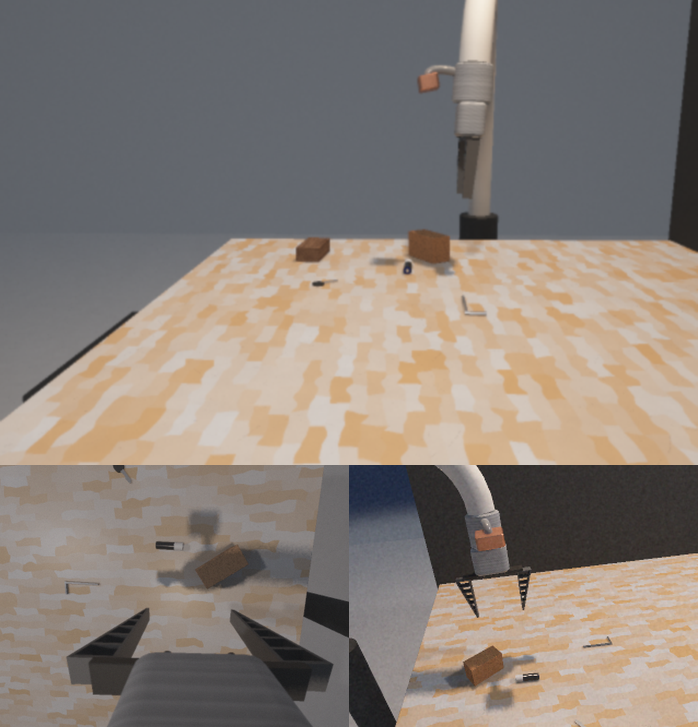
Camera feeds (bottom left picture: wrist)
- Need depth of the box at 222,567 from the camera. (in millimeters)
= 232
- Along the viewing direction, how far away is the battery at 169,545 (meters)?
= 0.264
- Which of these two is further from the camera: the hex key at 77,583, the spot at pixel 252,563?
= hex key at 77,583
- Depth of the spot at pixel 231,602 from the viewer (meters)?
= 0.288
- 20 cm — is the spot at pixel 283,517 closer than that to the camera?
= No.
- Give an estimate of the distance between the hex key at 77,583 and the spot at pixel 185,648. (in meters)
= 0.261
